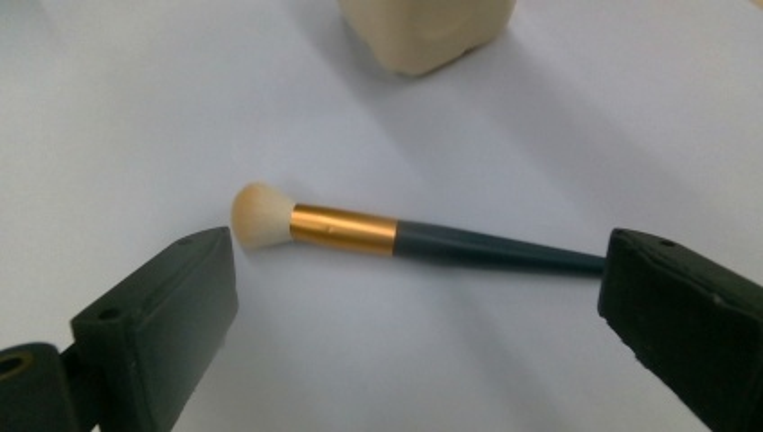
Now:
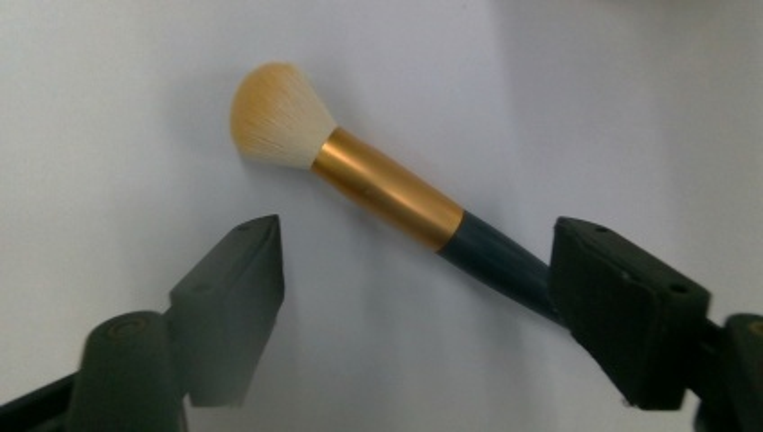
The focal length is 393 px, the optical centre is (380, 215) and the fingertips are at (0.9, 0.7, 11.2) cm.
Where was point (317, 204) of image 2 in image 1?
[305, 264]
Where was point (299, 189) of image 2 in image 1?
[290, 258]
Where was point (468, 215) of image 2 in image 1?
[404, 221]
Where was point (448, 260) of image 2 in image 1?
[404, 256]
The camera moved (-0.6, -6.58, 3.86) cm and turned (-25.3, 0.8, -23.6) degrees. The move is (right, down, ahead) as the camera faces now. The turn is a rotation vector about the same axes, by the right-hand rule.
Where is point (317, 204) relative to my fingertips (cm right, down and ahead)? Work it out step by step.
In image 1: (305, 264)
Lens distortion: small
Without the rotation = (305, 264) rotated by (25.3, -0.8, 23.6) degrees = (318, 52)
Parallax in y = 52 - 204 = -152 px
Pixels from centre = 52 - 215 = -163 px
Depth = (focal length * move down - pixels from centre * move ahead) / parallax = (393 * (-6.58) - (-163) * 3.86) / (-152) = (-2585.94 - (-629.18)) / (-152) = -1956.76 / (-152) = 12.9 cm
Right of the camera = (x - centre x) * depth / focal length = (317 - 380) * 12.9 / 393 = -2.1 cm
Down from the camera = (y - centre y) * depth / focal length = (204 - 215) * 12.9 / 393 = -0.4 cm
Offset = (right, down, depth) - fingertips = (-2.1, -0.4, 12.9) - (0.9, 0.7, 11.2) = (-3.0, -1.1, 1.7) cm
Would the fingertips close on that exact spot? no
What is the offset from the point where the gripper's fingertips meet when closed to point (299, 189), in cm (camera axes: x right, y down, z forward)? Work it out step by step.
In image 1: (290, 258)
Lens distortion: small
Without the rotation = (290, 258) rotated by (25.3, -0.8, 23.6) degrees = (305, 39)
Parallax in y = 39 - 189 = -150 px
Pixels from centre = 39 - 215 = -176 px
Depth = (focal length * move down - pixels from centre * move ahead) / parallax = (393 * (-6.58) - (-176) * 3.86) / (-150) = (-2585.94 - (-679.36)) / (-150) = -1906.58 / (-150) = 12.7 cm
Right of the camera = (x - centre x) * depth / focal length = (299 - 380) * 12.7 / 393 = -2.6 cm
Down from the camera = (y - centre y) * depth / focal length = (189 - 215) * 12.7 / 393 = -0.8 cm
Offset = (right, down, depth) - fingertips = (-2.6, -0.8, 12.7) - (0.9, 0.7, 11.2) = (-3.5, -1.5, 1.5) cm
Would the fingertips close on that exact spot? no
